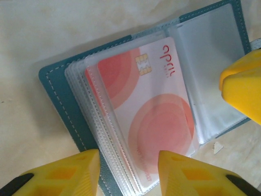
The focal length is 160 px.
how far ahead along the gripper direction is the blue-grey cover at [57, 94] Something like 0.7 centimetres.
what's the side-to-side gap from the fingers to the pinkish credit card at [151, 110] My estimate is 1.4 centimetres right.
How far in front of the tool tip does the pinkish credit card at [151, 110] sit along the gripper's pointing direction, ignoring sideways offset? Approximately 1.8 centimetres.
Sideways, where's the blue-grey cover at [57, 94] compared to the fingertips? That's 3.8 centimetres left.
